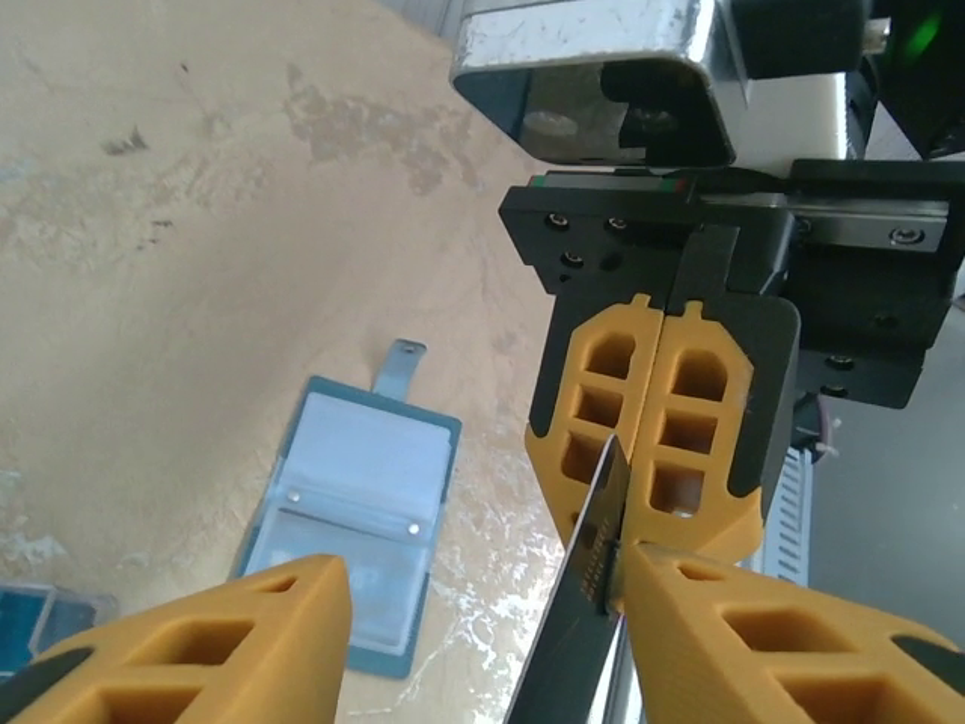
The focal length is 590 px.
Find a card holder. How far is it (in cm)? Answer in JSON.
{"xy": [353, 521], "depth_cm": 34.1}
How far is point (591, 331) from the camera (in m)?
0.134
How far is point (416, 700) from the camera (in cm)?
31.5
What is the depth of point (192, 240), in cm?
40.2
